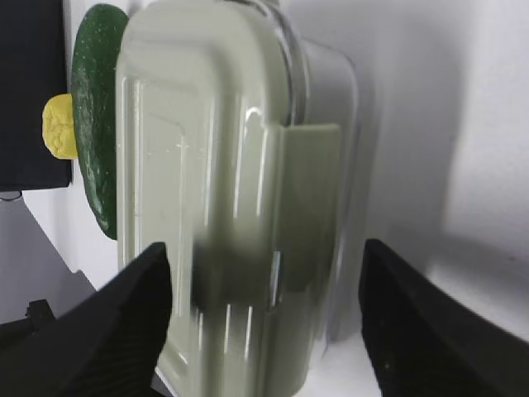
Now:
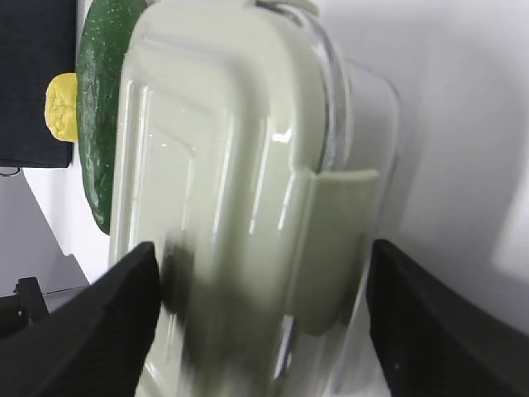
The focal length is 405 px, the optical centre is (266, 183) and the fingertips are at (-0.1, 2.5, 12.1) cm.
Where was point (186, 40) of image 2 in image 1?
[170, 33]
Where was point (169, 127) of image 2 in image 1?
[163, 110]
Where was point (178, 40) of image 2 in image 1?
[163, 34]
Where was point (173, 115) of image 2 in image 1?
[164, 99]
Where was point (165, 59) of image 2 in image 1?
[154, 51]
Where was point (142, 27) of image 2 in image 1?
[130, 32]
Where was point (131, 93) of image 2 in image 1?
[126, 89]
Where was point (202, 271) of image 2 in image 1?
[200, 234]
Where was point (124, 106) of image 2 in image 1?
[120, 101]
